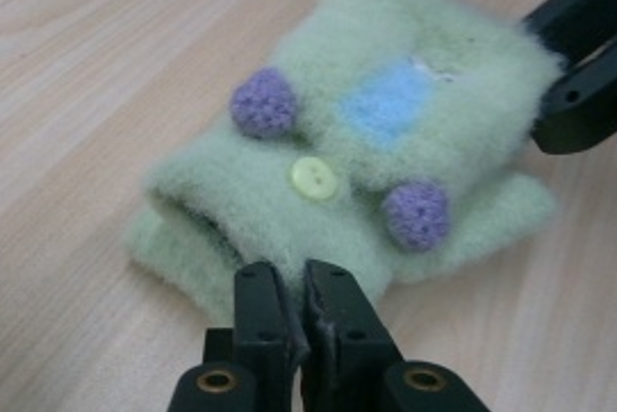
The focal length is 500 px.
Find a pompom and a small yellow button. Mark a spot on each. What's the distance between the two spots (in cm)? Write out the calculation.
Pompom: pixel (262, 101), depth ≈ 9.7 cm
Small yellow button: pixel (313, 176), depth ≈ 9.8 cm
Difference across the image ≈ 1.8 cm
Depth difference = 9.8 - 9.7 = 0.1 cm
Total distance = √(difference across the image² + depth difference²) = √(1.8² + 0.1²) = 1.8 cm
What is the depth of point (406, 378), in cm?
6.8
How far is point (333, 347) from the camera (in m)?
0.073
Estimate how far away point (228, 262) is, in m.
0.112
